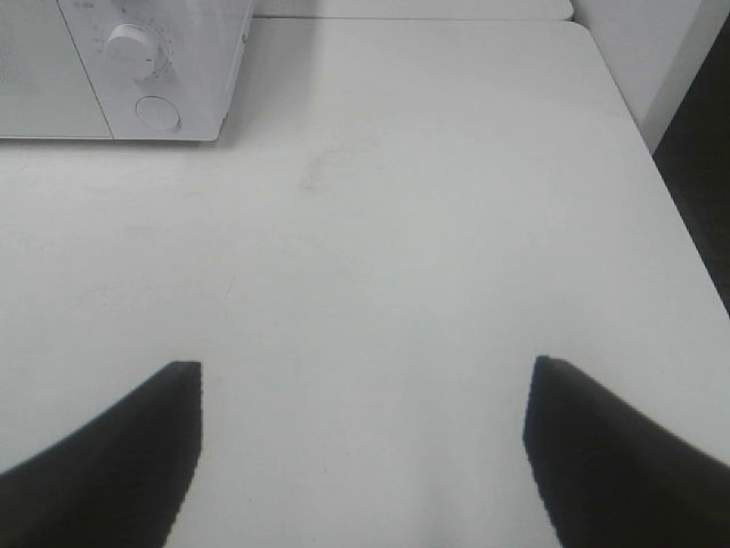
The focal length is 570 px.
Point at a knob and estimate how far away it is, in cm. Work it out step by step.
Pixel: (132, 51)
Opposite edges: (123, 72), (148, 29)
Apparent size = sqrt((148 - 123)**2 + (72 - 29)**2) = 50 px
Actual size ~ 3.7 cm
Depth = focal length * actual size / apparent size = 570 * 3.7 / 50 = 42.2 cm
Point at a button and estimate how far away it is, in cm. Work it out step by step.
Pixel: (157, 113)
Opposite edges: (137, 113), (178, 113)
Apparent size = 178 - 137 = 41 px
Actual size ~ 3.5 cm
Depth = focal length * actual size / apparent size = 570 * 3.5 / 41 = 48.7 cm
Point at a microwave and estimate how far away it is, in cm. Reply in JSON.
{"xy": [95, 69], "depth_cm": 45.5}
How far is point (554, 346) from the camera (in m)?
0.397
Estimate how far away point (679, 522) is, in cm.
6.9
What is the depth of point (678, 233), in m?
0.469
